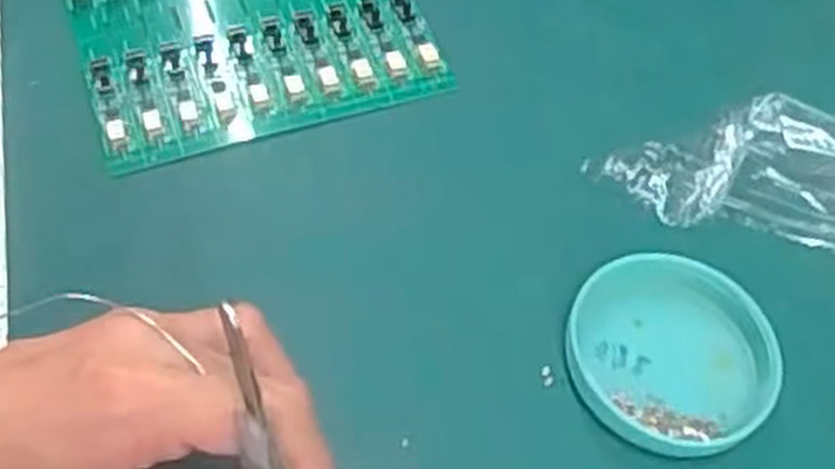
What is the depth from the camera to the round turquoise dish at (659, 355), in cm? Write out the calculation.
Opposite edges: (565, 357), (783, 357)
Physical size parallel to the image plane ≈ 7.1 cm
Size in the image = 783 − 565 = 218 px
Focal length ≈ 1040 px
Distance from the camera = focal length × physical size / size in the image = 1040 × 7.1 / 218 = 33.9 cm
